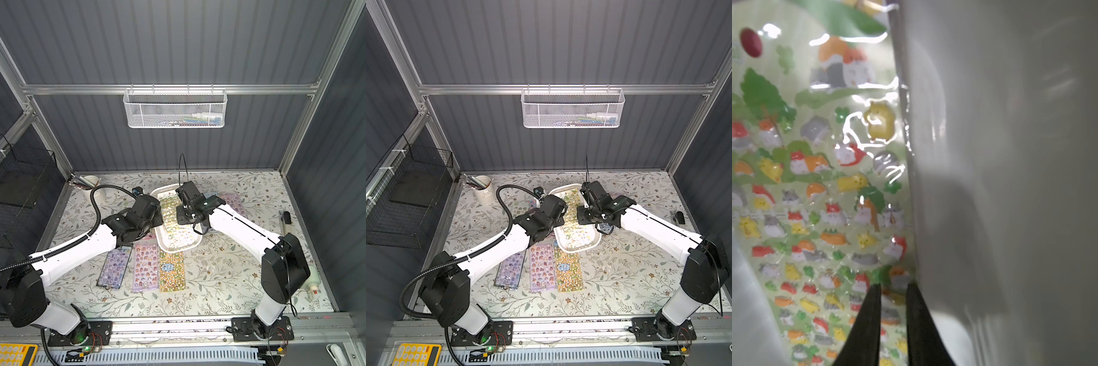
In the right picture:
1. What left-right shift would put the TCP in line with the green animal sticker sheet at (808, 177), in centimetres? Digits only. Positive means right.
-3.3
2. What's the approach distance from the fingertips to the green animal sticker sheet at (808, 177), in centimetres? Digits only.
0.6
